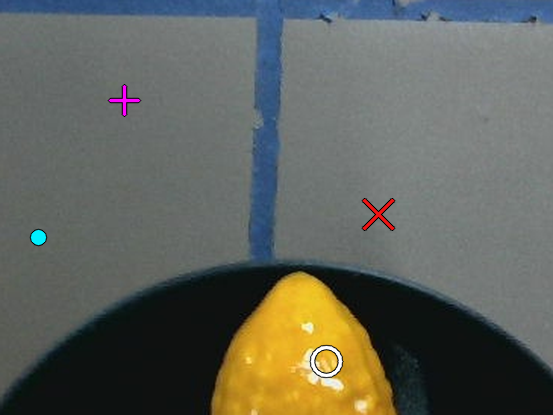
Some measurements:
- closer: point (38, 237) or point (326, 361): Point (326, 361)
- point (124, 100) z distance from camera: 0.27 m
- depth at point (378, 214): 0.26 m
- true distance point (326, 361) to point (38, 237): 0.14 m
